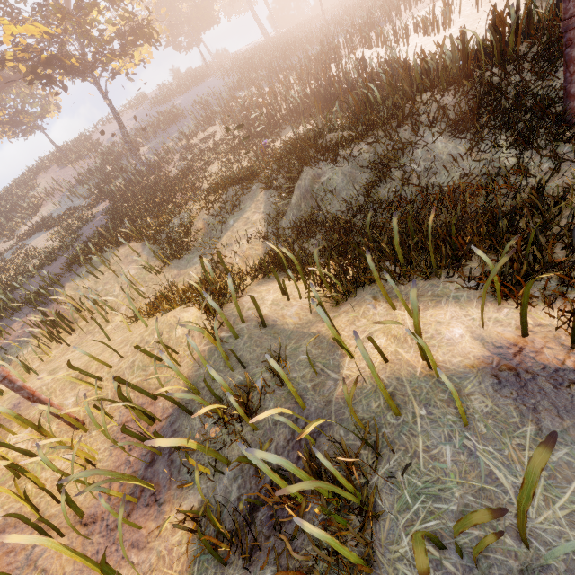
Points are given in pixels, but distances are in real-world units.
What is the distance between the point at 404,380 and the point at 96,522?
13.6 ft

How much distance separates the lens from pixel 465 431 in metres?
2.39

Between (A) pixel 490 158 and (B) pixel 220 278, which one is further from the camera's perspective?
(B) pixel 220 278

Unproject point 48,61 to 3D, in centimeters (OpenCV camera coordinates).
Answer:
(-1154, -1089, 1386)

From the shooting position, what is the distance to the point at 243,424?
12.0 ft

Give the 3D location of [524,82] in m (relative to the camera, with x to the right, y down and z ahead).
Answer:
(4.86, -4.21, 5.90)

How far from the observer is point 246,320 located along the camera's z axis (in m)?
5.41

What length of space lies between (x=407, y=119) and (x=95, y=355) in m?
9.13

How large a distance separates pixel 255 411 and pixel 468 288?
2.96 meters

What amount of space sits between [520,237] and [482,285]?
634 millimetres

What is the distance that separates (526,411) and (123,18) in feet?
78.4

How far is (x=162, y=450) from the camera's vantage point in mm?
3920

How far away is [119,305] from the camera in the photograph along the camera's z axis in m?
10.1

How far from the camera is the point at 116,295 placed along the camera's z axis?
10508mm

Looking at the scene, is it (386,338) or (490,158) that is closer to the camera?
(386,338)

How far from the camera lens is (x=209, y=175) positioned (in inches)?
578

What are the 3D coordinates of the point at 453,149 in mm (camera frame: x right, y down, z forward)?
(3455, -2874, 5992)

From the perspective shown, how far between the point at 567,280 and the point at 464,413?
6.64 feet

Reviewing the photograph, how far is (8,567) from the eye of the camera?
3.35 meters

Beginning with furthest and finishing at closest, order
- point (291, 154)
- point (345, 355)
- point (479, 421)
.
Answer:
1. point (291, 154)
2. point (345, 355)
3. point (479, 421)

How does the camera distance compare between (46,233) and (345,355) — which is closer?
(345,355)

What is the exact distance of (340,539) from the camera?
7.57ft

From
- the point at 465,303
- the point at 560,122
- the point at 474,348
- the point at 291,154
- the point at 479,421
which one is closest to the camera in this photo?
the point at 479,421
